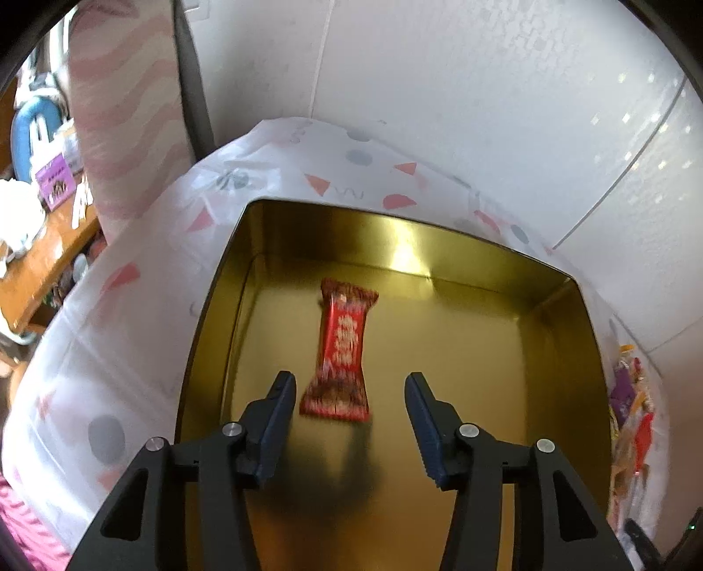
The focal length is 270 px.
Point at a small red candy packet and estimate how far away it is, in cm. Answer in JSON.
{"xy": [341, 352], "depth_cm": 14.6}
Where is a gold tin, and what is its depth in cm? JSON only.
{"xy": [396, 233], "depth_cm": 16.5}
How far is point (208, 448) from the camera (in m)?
0.061
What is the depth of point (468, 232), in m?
0.249
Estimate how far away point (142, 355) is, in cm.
12.6
